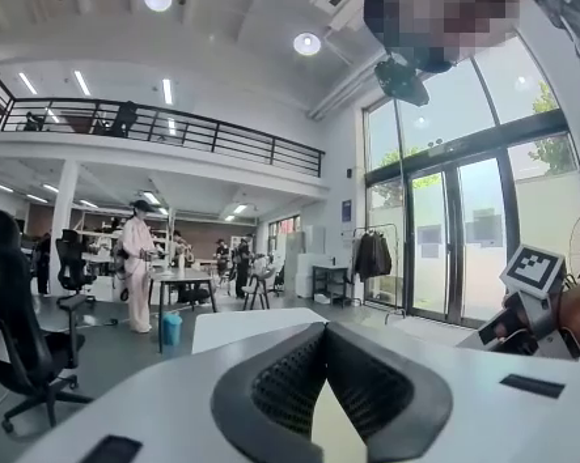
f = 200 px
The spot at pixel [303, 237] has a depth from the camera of 194.6 inches.
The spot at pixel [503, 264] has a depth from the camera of 63.0 inches.
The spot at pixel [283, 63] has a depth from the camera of 169.4 inches.
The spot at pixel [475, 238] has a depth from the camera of 76.9 inches.
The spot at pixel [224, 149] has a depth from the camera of 158.0 inches.
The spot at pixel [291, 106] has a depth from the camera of 185.4 inches.
